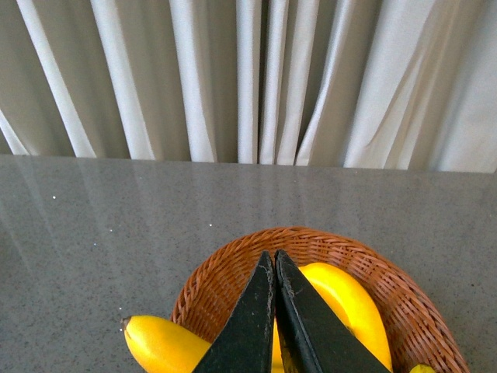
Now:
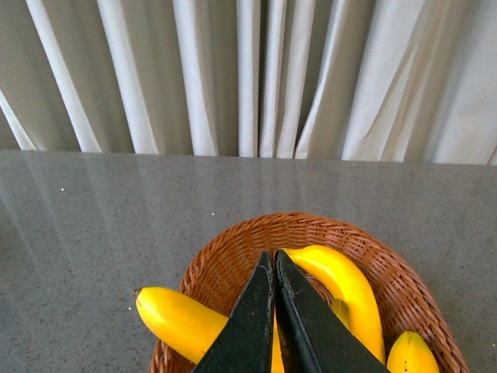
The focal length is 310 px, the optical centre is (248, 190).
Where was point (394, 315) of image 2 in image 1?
[403, 342]
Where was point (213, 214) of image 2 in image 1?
[210, 225]
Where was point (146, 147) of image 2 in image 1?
[142, 152]
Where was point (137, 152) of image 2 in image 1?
[132, 158]
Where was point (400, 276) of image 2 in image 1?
[409, 299]
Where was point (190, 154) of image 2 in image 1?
[188, 160]
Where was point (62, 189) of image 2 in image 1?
[54, 197]
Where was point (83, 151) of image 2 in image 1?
[77, 156]
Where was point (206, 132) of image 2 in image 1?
[204, 138]
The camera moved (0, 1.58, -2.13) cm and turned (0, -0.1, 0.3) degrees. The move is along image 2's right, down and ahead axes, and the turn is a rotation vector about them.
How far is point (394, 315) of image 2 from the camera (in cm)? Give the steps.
In image 1: (403, 342)
Lens distortion: small
With the camera's turn undone = (403, 342) rotated by (0, 0.1, -0.3) degrees = (404, 341)
Disparity in y = 341 - 315 = 26 px
Pixels from centre = 341 - 190 = 151 px
Depth = (focal length * move down - pixels from centre * move ahead) / disparity = (310 * 1.58 - 151 * (-2.13)) / 26 = (489.8 - (-321.63)) / 26 = 811.43 / 26 = 31.2 cm
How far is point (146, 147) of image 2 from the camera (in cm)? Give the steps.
In image 1: (142, 152)
Lens distortion: small
With the camera's turn undone = (142, 152) rotated by (0, 0.1, -0.3) degrees = (142, 153)
Disparity in y = 153 - 147 = 6 px, too small to triangulate
Depth by eye: about 67.4 cm
